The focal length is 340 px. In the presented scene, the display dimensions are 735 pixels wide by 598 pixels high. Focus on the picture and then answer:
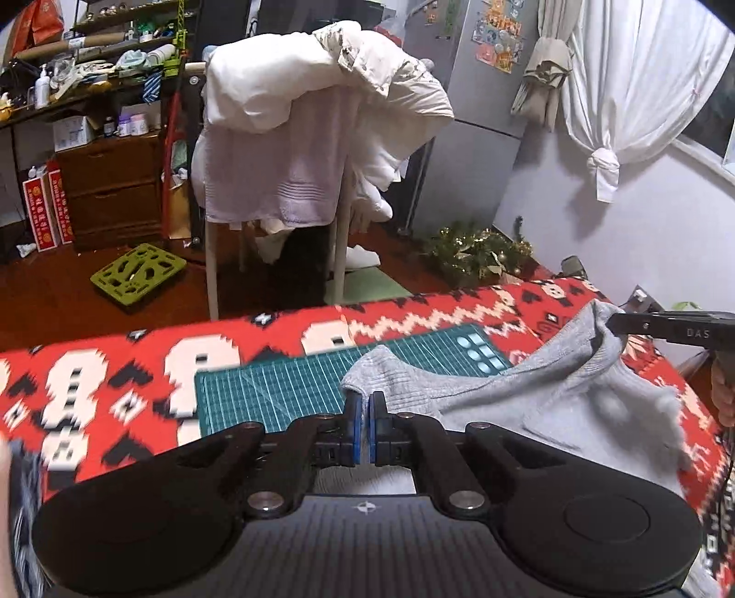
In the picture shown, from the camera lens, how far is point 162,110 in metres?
0.97

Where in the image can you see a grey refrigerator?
[473,120]

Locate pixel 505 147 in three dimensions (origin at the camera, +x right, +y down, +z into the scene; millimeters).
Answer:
(669, -837, 1406)

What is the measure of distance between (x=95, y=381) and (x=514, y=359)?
0.42 meters

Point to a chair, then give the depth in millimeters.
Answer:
[340, 249], 833 millimeters

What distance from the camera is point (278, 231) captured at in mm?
1299

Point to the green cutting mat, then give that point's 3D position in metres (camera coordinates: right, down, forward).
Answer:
(275, 391), at (-0.074, 0.058, 0.267)

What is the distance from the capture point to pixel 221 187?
2.104 ft

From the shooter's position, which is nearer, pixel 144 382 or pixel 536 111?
pixel 144 382

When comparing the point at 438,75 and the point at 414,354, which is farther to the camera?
the point at 438,75

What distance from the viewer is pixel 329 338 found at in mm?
327

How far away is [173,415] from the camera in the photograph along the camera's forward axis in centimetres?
22.8

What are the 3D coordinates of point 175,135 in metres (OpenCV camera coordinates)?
(-0.740, -0.712, 1.022)

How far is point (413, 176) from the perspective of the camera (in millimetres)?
1424

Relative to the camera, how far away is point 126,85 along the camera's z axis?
2.654 ft

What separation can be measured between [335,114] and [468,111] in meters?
0.95

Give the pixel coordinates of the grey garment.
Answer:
(542, 391)

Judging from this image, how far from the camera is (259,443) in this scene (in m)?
0.09

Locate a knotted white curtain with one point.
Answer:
(634, 92)

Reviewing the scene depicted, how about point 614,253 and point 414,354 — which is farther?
point 614,253

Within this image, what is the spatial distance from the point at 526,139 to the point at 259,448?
186.2 centimetres

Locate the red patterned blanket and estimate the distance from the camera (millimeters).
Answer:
(115, 368), 243 millimeters

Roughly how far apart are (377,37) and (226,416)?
61.4cm
